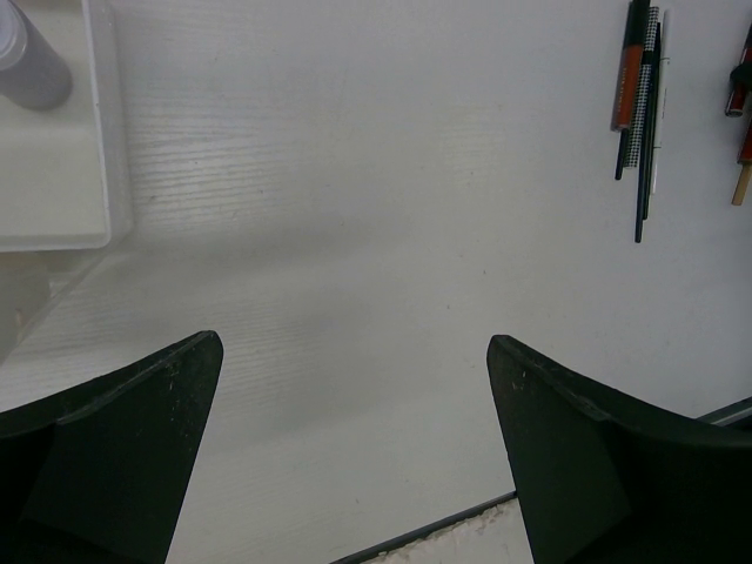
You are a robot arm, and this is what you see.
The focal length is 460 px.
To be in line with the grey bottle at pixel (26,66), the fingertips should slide 12 centimeters left.
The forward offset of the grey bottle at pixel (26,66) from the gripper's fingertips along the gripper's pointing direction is 9 centimeters.
